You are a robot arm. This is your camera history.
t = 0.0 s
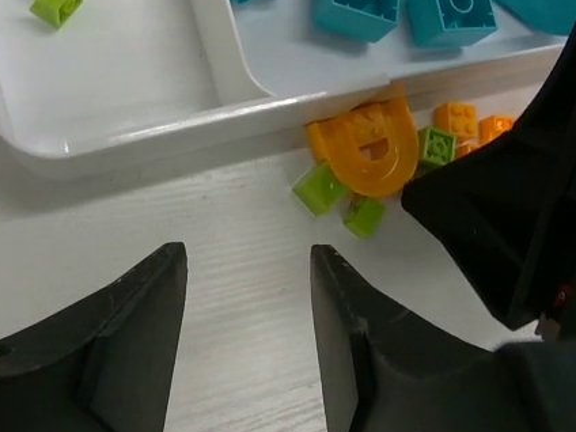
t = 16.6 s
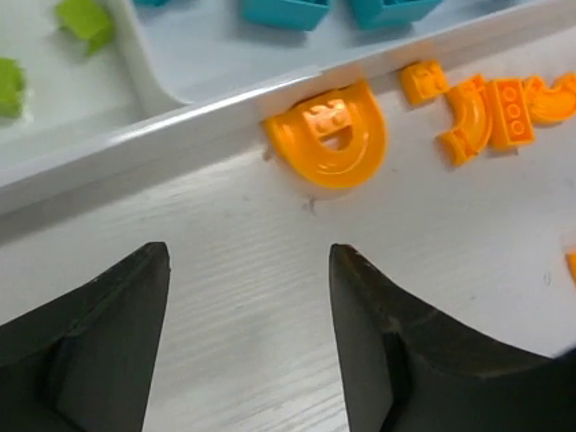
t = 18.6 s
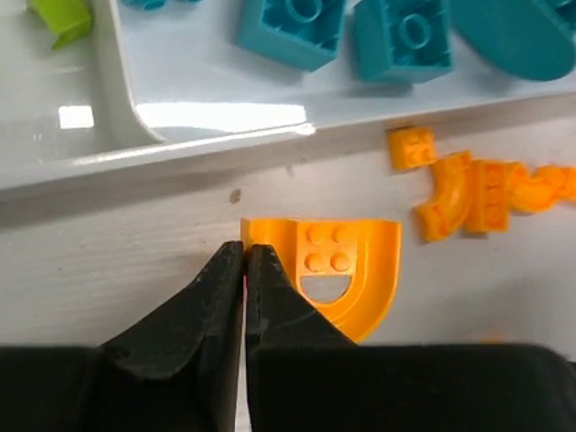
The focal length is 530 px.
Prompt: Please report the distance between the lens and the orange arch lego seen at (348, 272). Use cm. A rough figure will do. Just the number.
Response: 16

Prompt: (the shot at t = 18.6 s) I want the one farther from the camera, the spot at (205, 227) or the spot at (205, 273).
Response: spot at (205, 227)

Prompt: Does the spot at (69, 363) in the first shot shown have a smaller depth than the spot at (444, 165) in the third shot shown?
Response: yes

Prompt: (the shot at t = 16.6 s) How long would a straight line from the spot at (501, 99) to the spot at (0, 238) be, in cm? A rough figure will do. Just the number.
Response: 22

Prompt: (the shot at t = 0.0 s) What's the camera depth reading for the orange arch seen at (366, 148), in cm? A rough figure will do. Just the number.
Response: 23

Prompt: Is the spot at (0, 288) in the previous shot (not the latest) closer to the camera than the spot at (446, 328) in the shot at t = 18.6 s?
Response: yes

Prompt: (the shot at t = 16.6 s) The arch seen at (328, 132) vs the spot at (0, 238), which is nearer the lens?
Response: spot at (0, 238)

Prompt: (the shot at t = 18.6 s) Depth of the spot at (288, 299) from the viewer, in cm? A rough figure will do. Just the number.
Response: 10

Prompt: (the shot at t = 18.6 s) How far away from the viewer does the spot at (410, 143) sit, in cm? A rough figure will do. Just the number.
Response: 22

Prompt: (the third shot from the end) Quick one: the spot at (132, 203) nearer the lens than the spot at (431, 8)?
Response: yes

